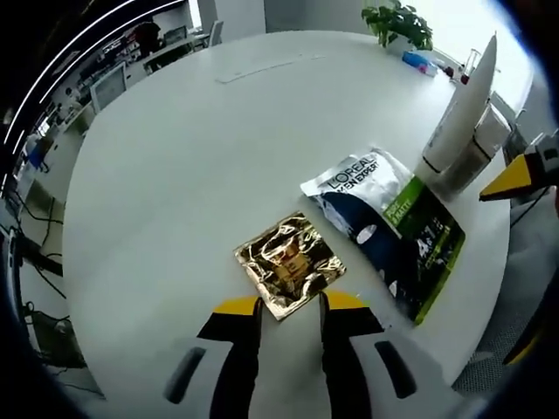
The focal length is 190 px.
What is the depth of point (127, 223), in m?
0.16
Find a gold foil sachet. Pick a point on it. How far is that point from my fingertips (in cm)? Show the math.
Where the fingertips would meet: at (279, 280), depth ≈ 12.4 cm
Gold foil sachet: at (290, 264), depth ≈ 13.5 cm
Ahead = object depth − fingertip depth = 13.5 − 12.4 = 1.1 cm
Right of the fingertips ≈ 0.8 cm
Down from the fingertips ≈ -0.9 cm
Straight-line distance = √(ahead² + right² + down²) = √(1.1² + 0.8² + (-0.9)²) = 1.6 cm
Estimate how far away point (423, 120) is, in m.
0.23
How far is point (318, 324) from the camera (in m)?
0.11
